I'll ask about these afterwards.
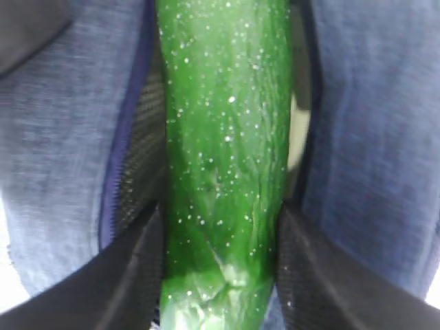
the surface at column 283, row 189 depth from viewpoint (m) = 0.102
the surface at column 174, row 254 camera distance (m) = 0.099
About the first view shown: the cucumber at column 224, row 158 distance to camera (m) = 0.093
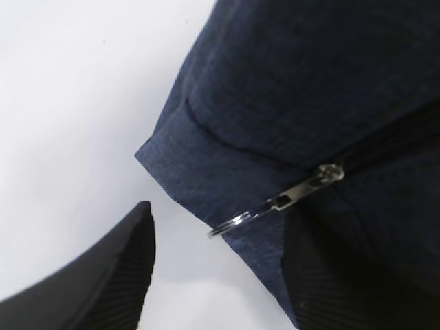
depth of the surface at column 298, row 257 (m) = 0.103
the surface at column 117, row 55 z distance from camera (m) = 0.205
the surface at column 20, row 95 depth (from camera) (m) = 0.187
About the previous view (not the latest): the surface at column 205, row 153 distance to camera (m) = 0.093
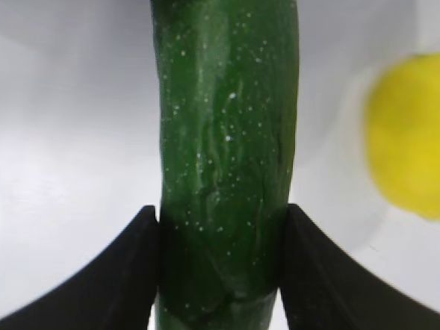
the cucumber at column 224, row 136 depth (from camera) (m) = 0.092
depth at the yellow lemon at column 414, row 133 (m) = 0.130
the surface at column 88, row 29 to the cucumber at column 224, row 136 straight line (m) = 0.123
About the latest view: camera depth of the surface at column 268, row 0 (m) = 0.091
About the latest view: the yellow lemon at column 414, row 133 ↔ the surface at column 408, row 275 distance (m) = 0.094
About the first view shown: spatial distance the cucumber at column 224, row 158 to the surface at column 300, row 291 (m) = 0.039
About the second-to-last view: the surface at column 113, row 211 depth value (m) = 0.175
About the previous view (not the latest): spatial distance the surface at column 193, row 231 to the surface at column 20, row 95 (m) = 0.121
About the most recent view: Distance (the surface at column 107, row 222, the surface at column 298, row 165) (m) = 0.106
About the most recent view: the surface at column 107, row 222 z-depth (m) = 0.202
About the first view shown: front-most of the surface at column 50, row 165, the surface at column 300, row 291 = surface at column 300, row 291
